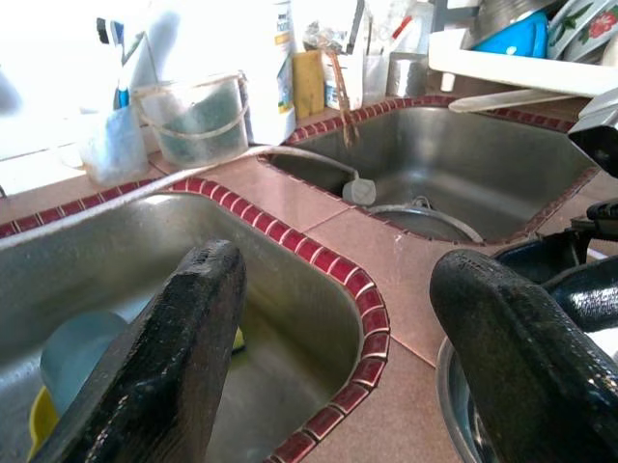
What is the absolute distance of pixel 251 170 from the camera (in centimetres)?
45.2

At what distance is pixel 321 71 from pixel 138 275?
402 mm

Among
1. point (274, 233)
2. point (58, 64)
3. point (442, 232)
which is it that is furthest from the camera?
point (442, 232)

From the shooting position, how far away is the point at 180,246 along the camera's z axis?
0.456m

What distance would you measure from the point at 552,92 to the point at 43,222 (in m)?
0.715

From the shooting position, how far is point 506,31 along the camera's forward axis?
0.642 meters

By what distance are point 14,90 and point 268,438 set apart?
422 mm

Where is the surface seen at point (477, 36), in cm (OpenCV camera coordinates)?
(30.0, -35.4, 70.2)

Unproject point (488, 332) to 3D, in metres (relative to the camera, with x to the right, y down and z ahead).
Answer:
(0.035, 0.021, 0.077)

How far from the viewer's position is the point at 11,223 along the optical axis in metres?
0.366

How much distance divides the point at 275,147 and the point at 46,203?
264 mm

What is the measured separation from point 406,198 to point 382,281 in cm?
45.1

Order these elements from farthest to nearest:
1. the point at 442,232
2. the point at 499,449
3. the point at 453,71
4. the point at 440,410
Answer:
the point at 453,71 > the point at 442,232 > the point at 440,410 > the point at 499,449

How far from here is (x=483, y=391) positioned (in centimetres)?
8.0

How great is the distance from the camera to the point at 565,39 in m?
0.618

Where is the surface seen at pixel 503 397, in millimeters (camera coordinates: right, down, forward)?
(36, 32, 72)

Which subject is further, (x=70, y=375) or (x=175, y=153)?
(x=175, y=153)

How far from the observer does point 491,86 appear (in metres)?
0.698

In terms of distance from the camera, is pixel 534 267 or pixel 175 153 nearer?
pixel 534 267

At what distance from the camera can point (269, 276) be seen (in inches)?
14.98

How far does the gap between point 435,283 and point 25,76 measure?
0.461 m

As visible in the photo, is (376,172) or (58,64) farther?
(376,172)

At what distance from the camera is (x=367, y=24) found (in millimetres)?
556
